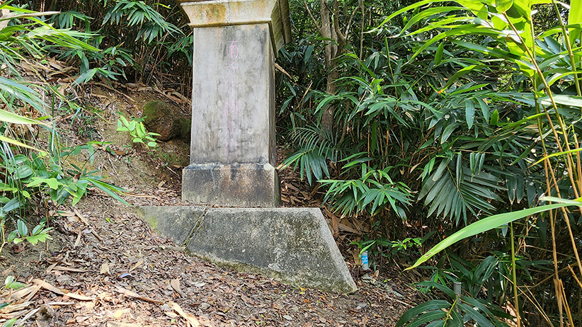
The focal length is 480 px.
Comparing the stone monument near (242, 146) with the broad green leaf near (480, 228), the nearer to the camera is the broad green leaf.
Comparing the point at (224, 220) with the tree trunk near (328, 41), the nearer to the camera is the point at (224, 220).
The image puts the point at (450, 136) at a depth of 11 feet.
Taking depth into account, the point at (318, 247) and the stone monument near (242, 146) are 3 feet apart.
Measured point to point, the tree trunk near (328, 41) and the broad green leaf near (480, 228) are 12 feet apart.
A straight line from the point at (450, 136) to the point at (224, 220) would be 6 feet long.
